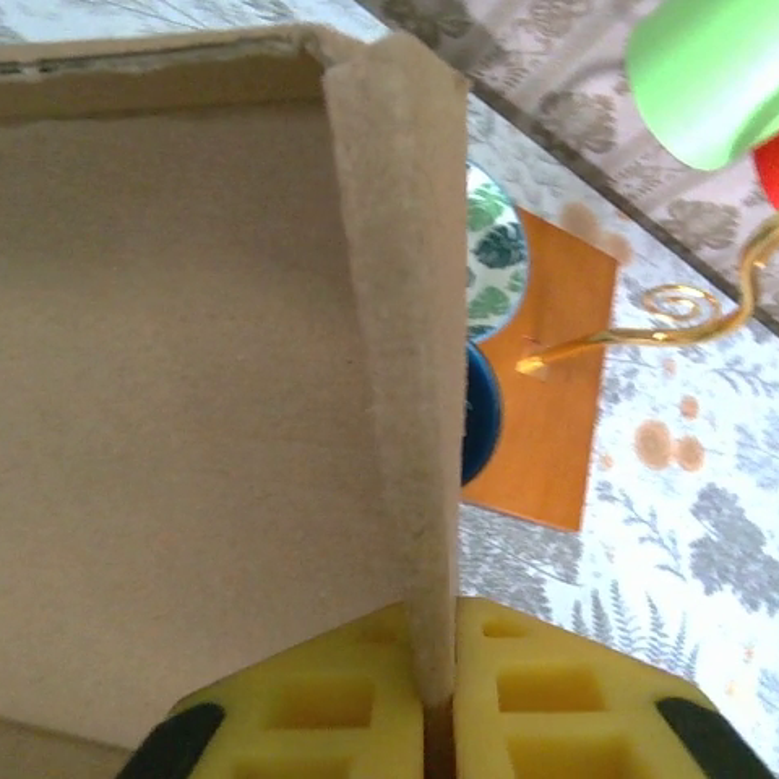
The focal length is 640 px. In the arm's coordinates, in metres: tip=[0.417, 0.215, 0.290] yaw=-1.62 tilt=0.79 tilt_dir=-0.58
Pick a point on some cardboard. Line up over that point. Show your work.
Cardboard: at (184, 247)
Spot straight below the gripper: (357, 609)
Error right in the image ~ -0.037 m
Error up in the image ~ 0.063 m
Image right, in the arm's axes = (cos(yaw), sin(yaw)) = (cos(-1.62), sin(-1.62)) = (-0.049, -0.999)
Image up, in the arm's axes = (-sin(yaw), cos(yaw)) = (0.999, -0.049)
Move = error right * image right + error up * image up = -0.037 * (-0.049, -0.999) + 0.063 * (0.999, -0.049) = (0.065, 0.034) m
Target = tip + move = (0.417, 0.215) + (0.065, 0.034) = (0.482, 0.249) m
Distance to move = sqrt(0.065**2 + 0.034**2) = 0.073 m
Already lined up (within 0.02 m)? 0.073 >= 0.02, so no
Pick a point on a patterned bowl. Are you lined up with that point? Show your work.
Patterned bowl: at (497, 250)
Spot straight below the gripper: (357, 609)
Error right in the image ~ 0.168 m
Error up in the image ~ 0.191 m
Image right, in the arm's axes = (cos(yaw), sin(yaw)) = (cos(-1.62), sin(-1.62)) = (-0.049, -0.999)
Image up, in the arm's axes = (-sin(yaw), cos(yaw)) = (0.999, -0.049)
Move = error right * image right + error up * image up = 0.168 * (-0.049, -0.999) + 0.191 * (0.999, -0.049) = (0.183, -0.177) m
Target = tip + move = (0.417, 0.215) + (0.183, -0.177) = (0.600, 0.038) m
Distance to move = sqrt(0.183**2 + (-0.177)**2) = 0.255 m
Lined up (within 0.02 m)? 0.255 >= 0.02, so no
